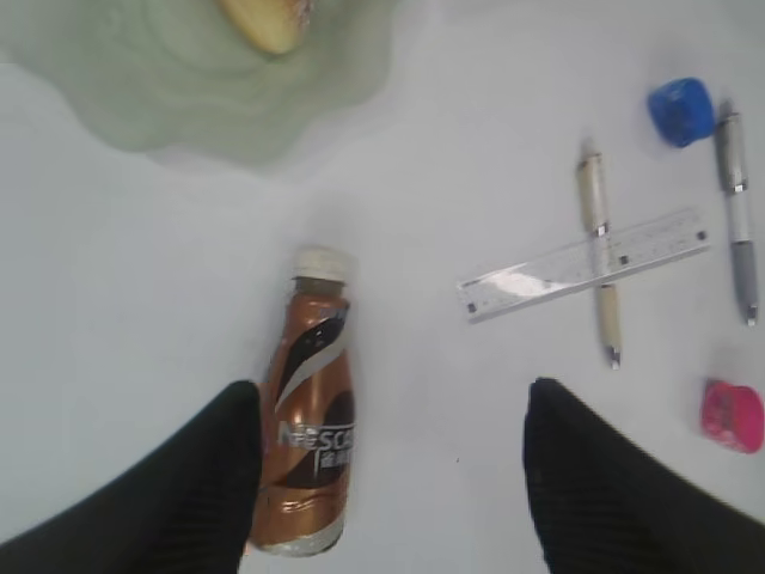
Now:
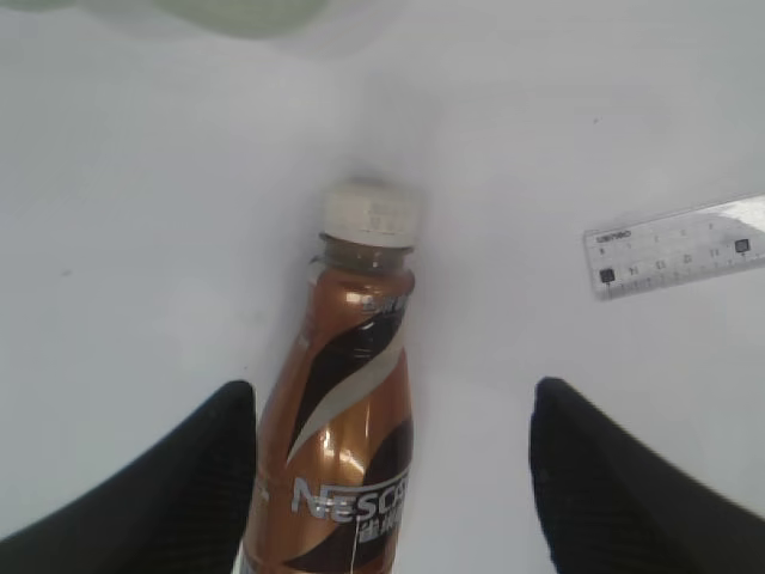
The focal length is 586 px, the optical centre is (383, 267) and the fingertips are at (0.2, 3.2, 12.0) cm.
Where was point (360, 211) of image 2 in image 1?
[314, 258]
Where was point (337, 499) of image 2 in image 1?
[306, 434]
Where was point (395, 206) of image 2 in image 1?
[334, 256]
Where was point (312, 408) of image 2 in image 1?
[289, 377]
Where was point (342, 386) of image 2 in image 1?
[308, 362]
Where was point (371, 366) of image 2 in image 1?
[326, 350]
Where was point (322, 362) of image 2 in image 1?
[295, 349]
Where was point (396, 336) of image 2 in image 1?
[340, 335]
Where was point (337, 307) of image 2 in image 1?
[304, 316]
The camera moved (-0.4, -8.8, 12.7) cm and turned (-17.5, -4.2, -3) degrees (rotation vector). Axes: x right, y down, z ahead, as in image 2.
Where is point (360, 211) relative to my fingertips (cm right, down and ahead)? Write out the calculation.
Same point in image 1: (314, 258)
Lens distortion: small
Corrected for the turn = (314, 258) rotated by (17.5, 4.2, 3) degrees = (360, 70)
Disparity in y = 70 − 211 = -141 px
Pixels from centre = 70 − 267 = -197 px
Depth = (focal length × move down − pixels from centre × move ahead) ÷ disparity = (586 × (-8.8) − (-197) × 12.7) ÷ (-141) = (-5156.8 − (-2501.9)) ÷ (-141) = -2654.9 ÷ (-141) = 18.8 cm
Right of the camera = (x − centre x) × depth ÷ focal length = (360 − 383) × 18.8 ÷ 586 = -0.7 cm
Down from the camera = (y − centre y) × depth ÷ focal length = (211 − 267) × 18.8 ÷ 586 = -1.8 cm
Offset = (right, down, depth) − fingertips = (-0.7, -1.8, 18.8) − (0.2, 3.2, 12.0) = (-0.9, -5.0, 6.8) cm
Between the fingers? no
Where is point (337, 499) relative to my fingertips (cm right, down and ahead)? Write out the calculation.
Same point in image 1: (306, 434)
Lens distortion: small
Corrected for the turn = (306, 434) rotated by (17.5, 4.2, 3) degrees = (348, 247)
Disparity in y = 247 − 499 = -252 px
Pixels from centre = 247 − 267 = -20 px
Depth = (focal length × move down − pixels from centre × move ahead) ÷ disparity = (586 × (-8.8) − (-20) × 12.7) ÷ (-252) = (-5156.8 − (-254)) ÷ (-252) = -4902.8 ÷ (-252) = 19.5 cm
Right of the camera = (x − centre x) × depth ÷ focal length = (337 − 383) × 19.5 ÷ 586 = -1.5 cm
Down from the camera = (y − centre y) × depth ÷ focal length = (499 − 267) × 19.5 ÷ 586 = 7.7 cm
Offset = (right, down, depth) − fingertips = (-1.5, 7.7, 19.5) − (0.2, 3.2, 12.0) = (-1.7, 4.5, 7.5) cm
Between the fingers? no
